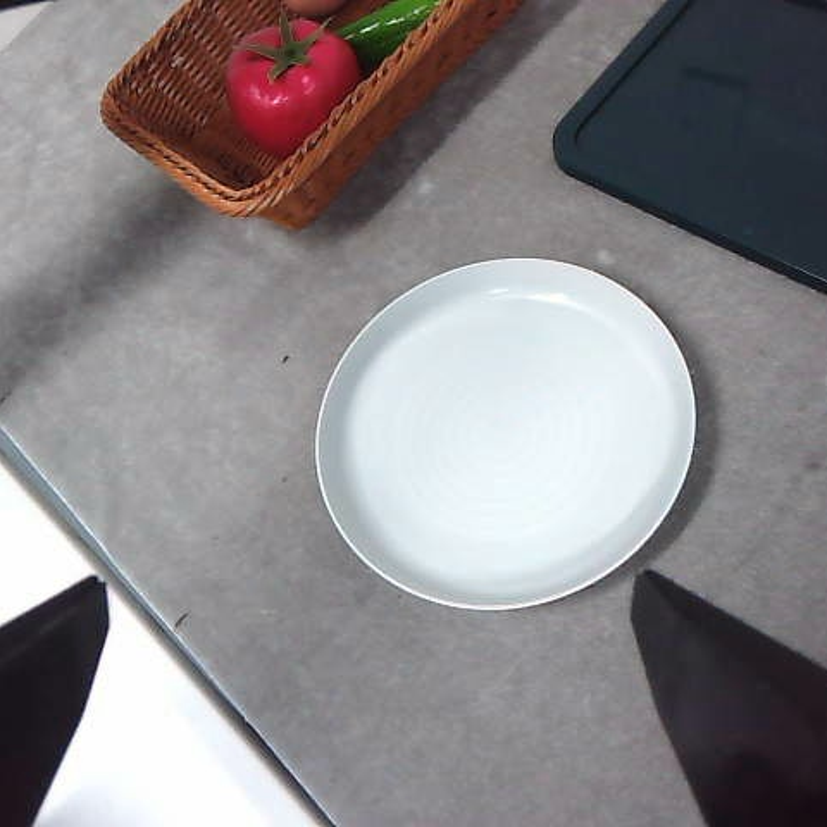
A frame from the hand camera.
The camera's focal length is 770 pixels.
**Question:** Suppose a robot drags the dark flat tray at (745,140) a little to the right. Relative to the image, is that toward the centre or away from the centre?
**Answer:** away from the centre

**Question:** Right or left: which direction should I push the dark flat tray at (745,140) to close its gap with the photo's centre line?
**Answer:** left

